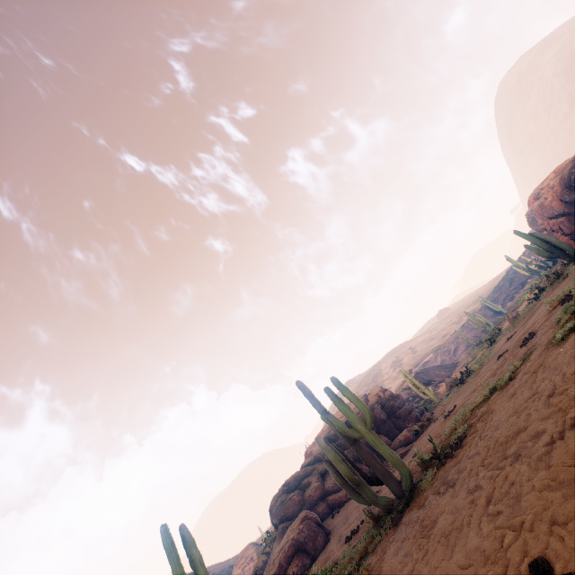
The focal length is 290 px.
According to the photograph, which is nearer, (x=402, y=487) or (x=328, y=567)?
(x=402, y=487)

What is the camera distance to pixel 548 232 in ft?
74.1

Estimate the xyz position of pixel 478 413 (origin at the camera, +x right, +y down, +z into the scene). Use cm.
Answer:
(479, 317, 721)

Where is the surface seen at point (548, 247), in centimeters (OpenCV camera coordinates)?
(1346, -206, 1483)

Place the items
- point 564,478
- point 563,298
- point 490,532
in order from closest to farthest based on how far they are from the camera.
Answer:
1. point 564,478
2. point 490,532
3. point 563,298

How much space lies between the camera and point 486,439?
506cm

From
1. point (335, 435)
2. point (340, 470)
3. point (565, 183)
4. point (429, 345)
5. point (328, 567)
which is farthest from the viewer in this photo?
point (429, 345)

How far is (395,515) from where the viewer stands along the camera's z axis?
19.7ft

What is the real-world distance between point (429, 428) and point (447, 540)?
11540 millimetres

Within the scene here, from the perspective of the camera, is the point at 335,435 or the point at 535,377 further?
the point at 335,435

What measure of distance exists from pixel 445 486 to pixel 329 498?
1395cm

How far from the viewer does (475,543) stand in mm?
2805

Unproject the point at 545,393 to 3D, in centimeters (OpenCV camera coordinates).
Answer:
(377, 155, 420)

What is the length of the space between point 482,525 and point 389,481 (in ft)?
15.4

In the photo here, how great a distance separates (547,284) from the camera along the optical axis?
45.8 feet

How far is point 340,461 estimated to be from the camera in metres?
6.96

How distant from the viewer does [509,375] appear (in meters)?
6.91

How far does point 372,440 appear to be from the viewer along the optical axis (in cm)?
719

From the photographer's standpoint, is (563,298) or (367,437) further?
(563,298)

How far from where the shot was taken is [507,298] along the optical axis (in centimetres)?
5694

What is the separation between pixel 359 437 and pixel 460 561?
4.74 meters

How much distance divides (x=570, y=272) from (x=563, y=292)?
3.65m

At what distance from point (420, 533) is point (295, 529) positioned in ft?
36.2
